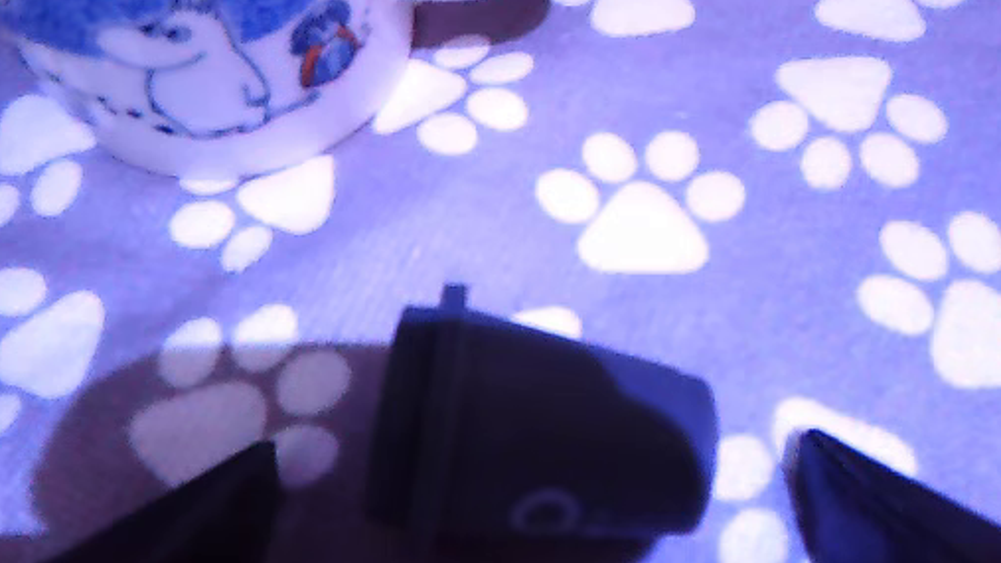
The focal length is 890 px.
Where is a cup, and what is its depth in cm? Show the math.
Pixel: (516, 431)
Opposite edges: (379, 404), (714, 471)
Apparent span = sqrt((714 - 379)^2 + (471 - 404)^2) = 342 px
True span: about 4.3 cm
Distance = focal length * true span / apparent span = 890 * 4.3 / 342 = 11.2 cm
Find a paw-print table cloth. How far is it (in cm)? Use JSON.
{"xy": [788, 141], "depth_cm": 16.1}
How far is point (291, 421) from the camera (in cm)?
13.8
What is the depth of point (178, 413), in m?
0.139
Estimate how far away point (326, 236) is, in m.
0.154
